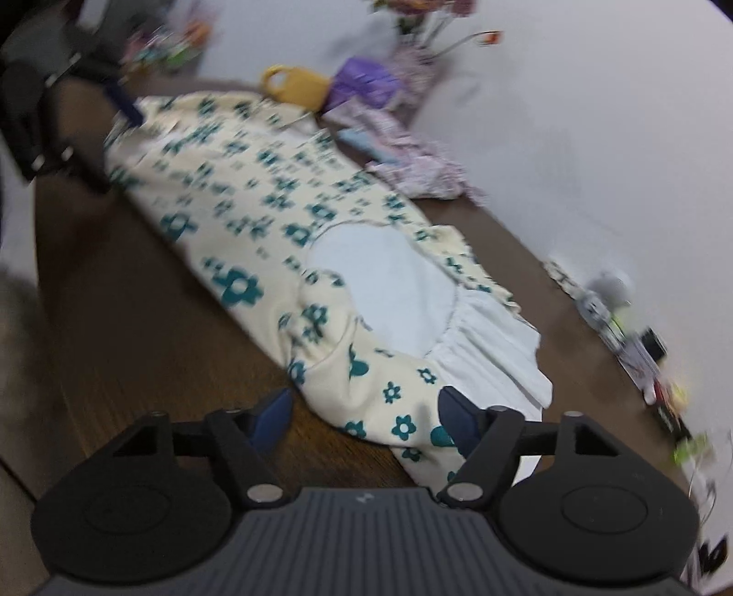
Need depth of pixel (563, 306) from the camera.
56.4 cm
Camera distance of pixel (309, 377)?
17.6 cm
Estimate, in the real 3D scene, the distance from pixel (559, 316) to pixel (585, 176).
34.2 cm
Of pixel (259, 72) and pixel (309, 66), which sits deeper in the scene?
pixel (259, 72)
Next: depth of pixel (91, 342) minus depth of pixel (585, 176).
-45.0 cm
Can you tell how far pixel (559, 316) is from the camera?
51.6 cm
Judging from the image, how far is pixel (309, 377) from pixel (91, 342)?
12.5 cm
